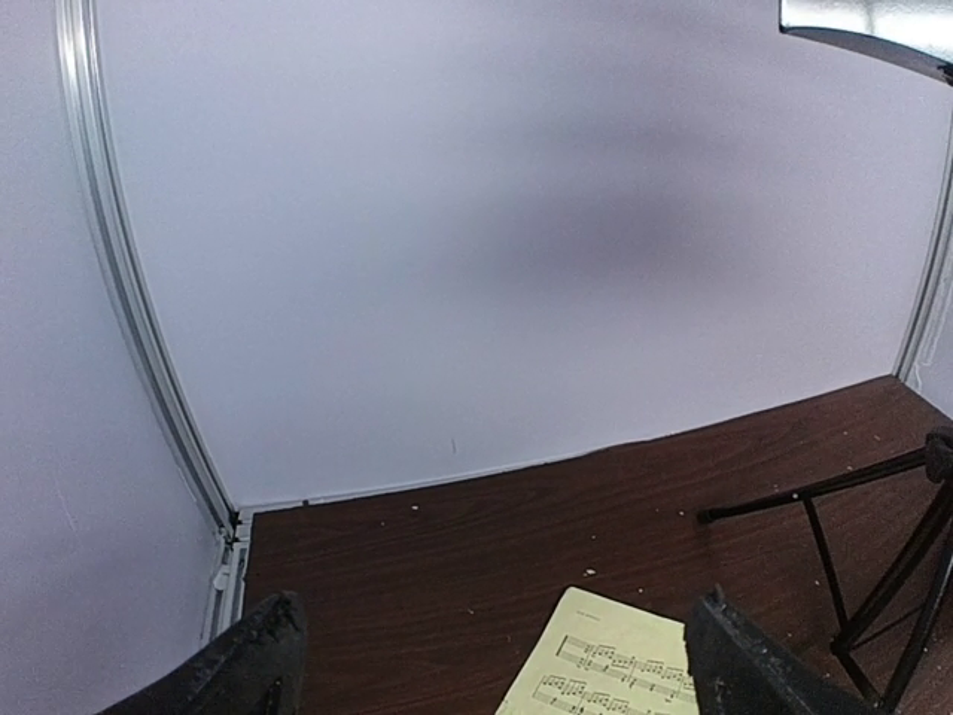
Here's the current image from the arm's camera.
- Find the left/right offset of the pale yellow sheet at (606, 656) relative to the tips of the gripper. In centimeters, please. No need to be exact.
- right 10 centimeters
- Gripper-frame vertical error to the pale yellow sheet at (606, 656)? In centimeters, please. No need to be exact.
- down 30 centimeters
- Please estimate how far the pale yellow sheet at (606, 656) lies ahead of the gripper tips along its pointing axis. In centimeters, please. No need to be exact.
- 19 centimeters
